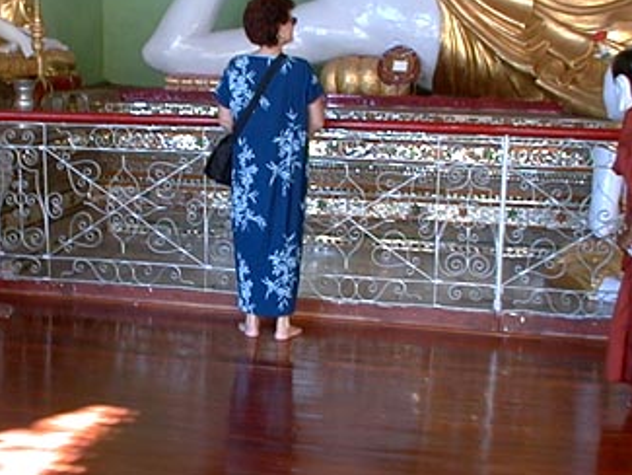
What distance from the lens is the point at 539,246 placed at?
4.37m

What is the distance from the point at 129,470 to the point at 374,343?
1.18 meters

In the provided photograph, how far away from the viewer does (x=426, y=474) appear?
7.79ft

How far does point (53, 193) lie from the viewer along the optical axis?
13.7 ft

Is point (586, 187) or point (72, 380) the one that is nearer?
point (72, 380)

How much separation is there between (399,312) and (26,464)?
157 centimetres

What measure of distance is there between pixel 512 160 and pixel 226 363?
1698mm

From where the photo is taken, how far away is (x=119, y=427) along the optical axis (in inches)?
101

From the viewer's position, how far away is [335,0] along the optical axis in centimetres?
506

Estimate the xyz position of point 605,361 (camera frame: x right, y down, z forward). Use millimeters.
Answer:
(816, 349, 3163)

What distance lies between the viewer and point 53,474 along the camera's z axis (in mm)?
2269

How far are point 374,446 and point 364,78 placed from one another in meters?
2.51

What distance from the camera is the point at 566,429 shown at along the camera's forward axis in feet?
8.83

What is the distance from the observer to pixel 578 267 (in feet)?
13.1

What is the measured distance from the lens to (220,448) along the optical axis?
8.06 feet

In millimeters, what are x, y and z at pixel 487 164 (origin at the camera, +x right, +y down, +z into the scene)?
(627, -271, 4037)

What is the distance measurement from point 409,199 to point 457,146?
0.95ft

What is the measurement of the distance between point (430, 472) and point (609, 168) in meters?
1.61

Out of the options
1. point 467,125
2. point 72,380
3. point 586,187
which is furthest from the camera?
point 586,187

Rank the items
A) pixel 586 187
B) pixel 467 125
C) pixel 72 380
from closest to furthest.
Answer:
pixel 72 380, pixel 467 125, pixel 586 187

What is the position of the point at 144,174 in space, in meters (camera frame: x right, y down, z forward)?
(-0.74, -0.27, 4.58)

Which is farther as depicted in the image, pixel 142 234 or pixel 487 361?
pixel 142 234

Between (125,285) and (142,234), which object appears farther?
(142,234)
